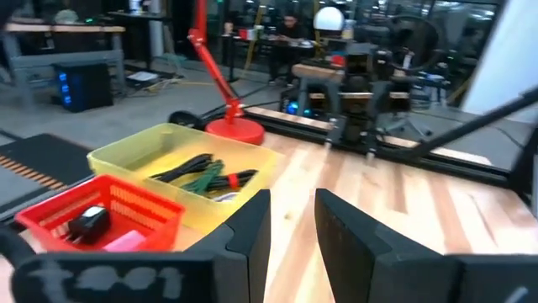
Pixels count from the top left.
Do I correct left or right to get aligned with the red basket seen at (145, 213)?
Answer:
Left.
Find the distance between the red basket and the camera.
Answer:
369 mm.
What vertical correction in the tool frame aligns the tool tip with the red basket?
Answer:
Down 146 mm.
